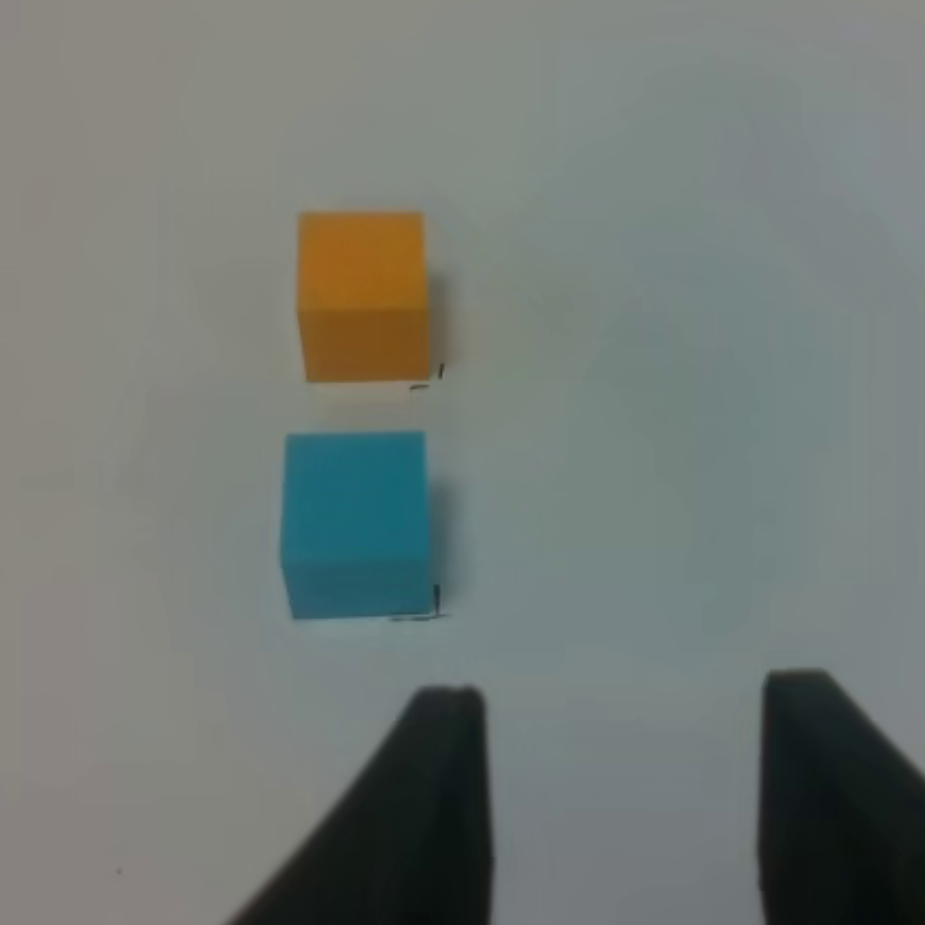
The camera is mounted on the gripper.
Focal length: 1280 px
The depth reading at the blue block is 355 mm.
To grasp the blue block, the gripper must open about 41 mm.
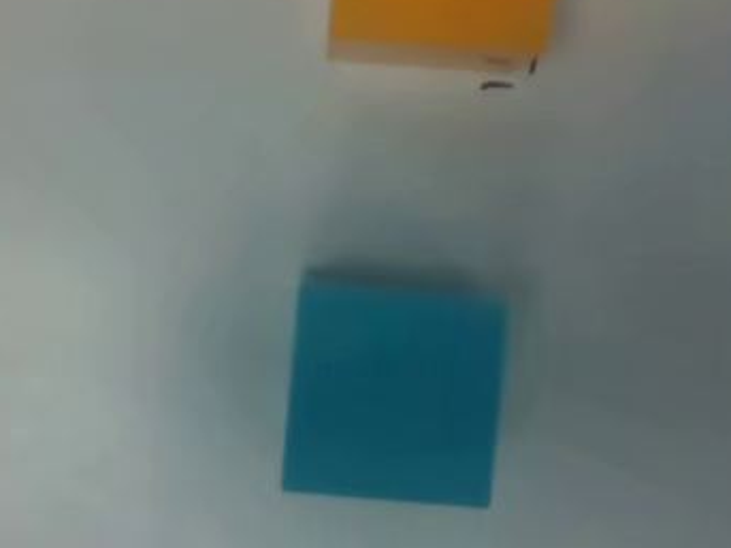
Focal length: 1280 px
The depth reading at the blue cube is 240 mm.
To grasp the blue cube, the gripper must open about 40 mm.
